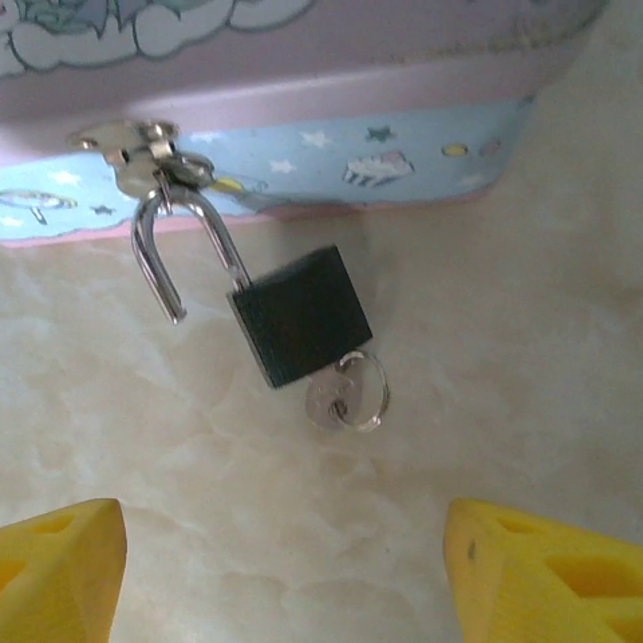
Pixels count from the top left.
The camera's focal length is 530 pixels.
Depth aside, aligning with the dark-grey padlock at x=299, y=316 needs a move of 0.4 cm to the right and 1.5 cm up.
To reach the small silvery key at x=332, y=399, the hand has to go right.
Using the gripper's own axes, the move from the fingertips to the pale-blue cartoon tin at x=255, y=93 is 0.5 cm to the left, 6.9 cm up and 2.7 cm forward.
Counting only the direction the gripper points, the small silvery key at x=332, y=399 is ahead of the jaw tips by 5.9 cm.
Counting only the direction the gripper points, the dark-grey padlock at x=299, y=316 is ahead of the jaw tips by 5.6 cm.
